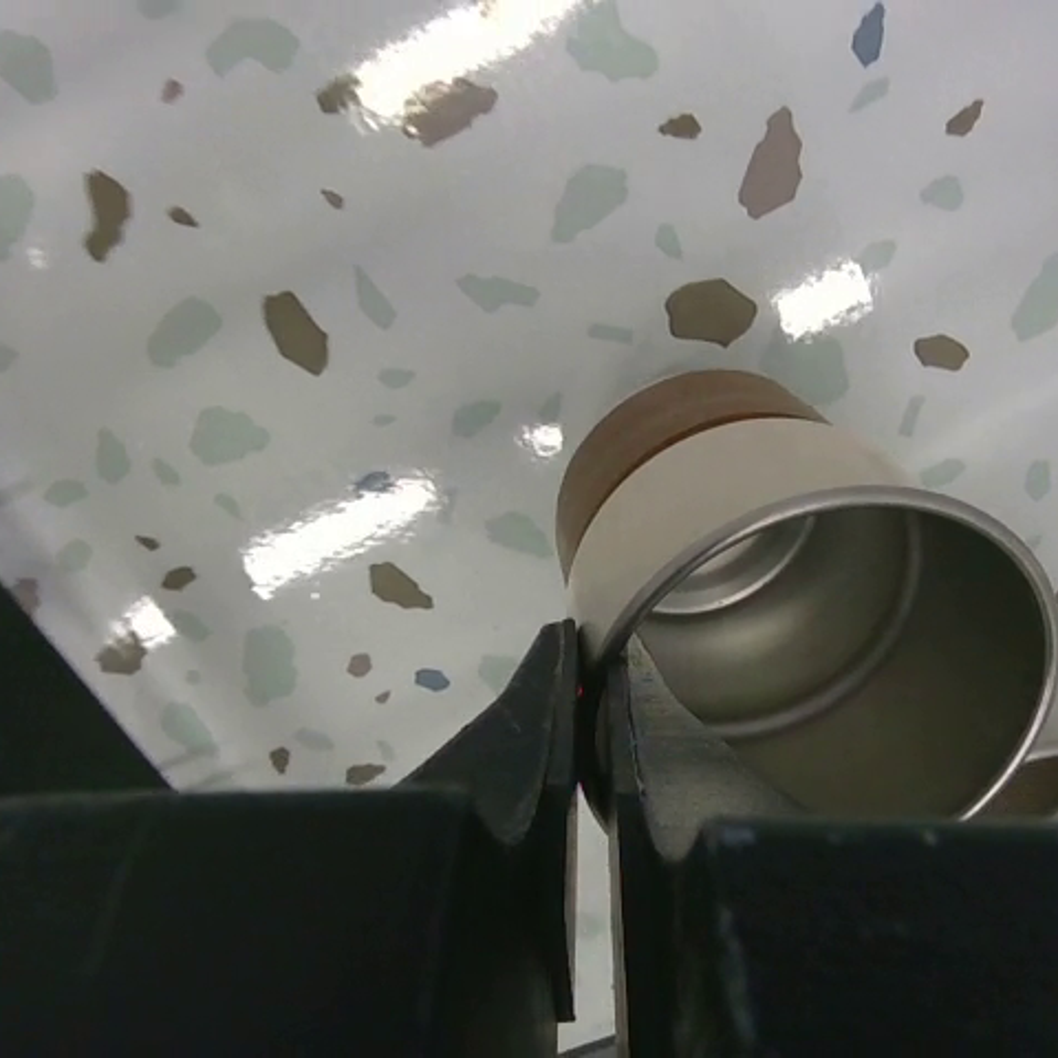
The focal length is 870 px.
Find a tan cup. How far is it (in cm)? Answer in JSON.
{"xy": [856, 627], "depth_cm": 18.1}
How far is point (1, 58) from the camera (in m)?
0.179
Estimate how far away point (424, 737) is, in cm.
25.8
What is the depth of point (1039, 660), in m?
0.141
